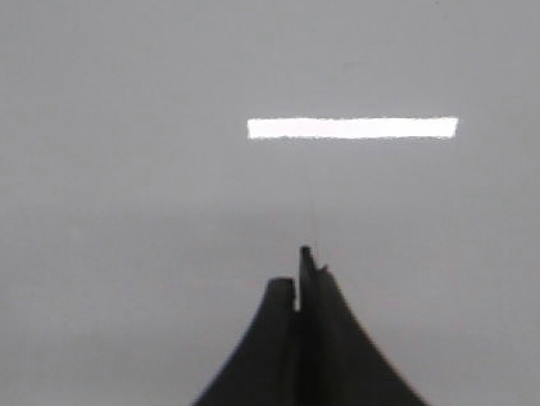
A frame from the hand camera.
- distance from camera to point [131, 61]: 32.0 centimetres.
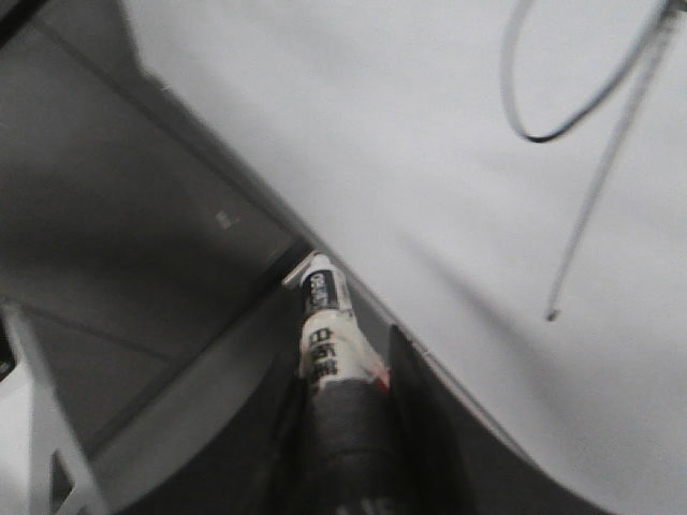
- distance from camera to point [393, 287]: 40.1 centimetres.
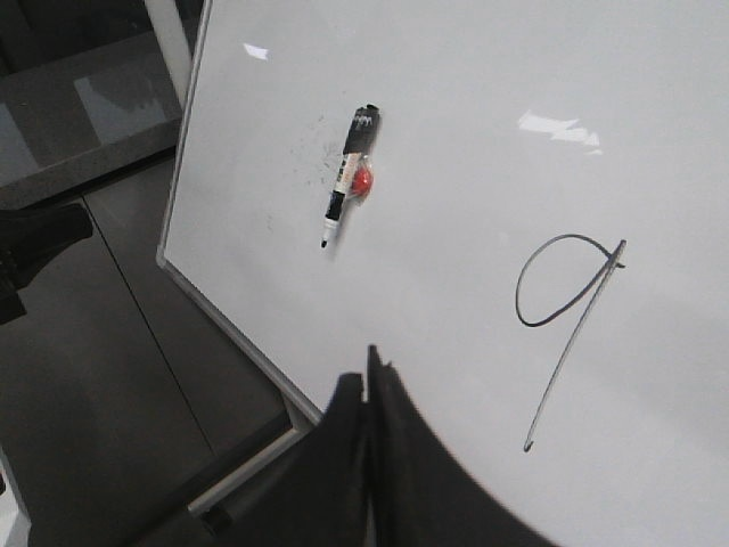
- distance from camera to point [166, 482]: 123.1 centimetres.
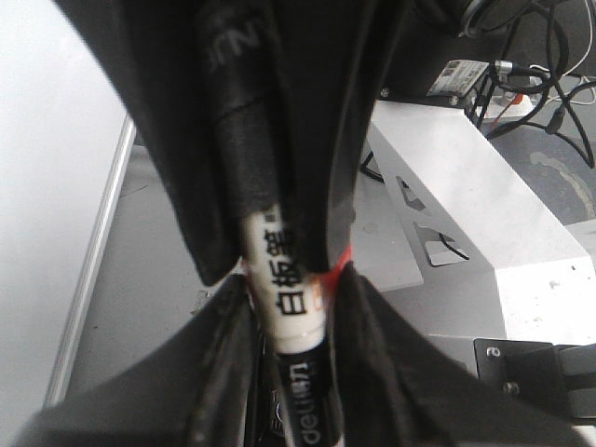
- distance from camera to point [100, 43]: 6.5 centimetres.
